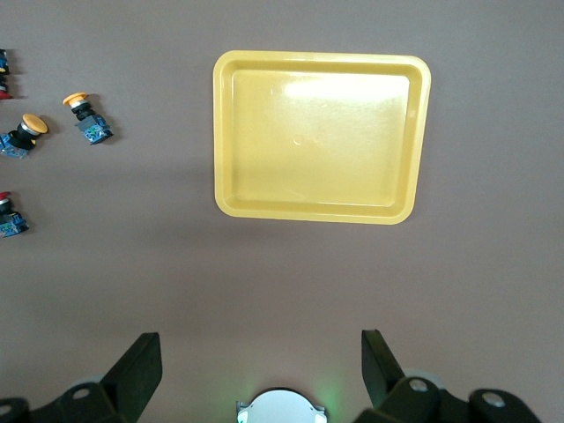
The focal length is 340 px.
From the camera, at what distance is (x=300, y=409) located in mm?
682

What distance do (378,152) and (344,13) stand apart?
0.218 meters

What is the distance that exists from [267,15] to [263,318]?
0.526m

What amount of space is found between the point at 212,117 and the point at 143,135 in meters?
0.127

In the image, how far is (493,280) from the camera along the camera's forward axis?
60.7cm

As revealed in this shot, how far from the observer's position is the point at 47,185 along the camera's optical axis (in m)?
0.618

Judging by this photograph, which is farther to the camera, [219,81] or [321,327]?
[321,327]

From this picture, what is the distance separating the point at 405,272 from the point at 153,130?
19.98 inches

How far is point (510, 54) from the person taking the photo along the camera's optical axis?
0.512 metres

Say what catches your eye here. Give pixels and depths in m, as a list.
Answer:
- yellow tray (321,208): 0.585 m

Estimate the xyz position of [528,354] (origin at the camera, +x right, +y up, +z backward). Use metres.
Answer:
(0.463, -0.269, -0.640)

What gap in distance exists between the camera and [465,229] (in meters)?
0.586

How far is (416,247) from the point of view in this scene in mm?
600

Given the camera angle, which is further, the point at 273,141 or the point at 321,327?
the point at 321,327

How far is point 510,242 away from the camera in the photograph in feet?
1.925

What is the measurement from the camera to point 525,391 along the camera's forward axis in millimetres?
662

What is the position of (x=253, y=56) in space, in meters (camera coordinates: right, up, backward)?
(-0.046, 0.236, -0.514)
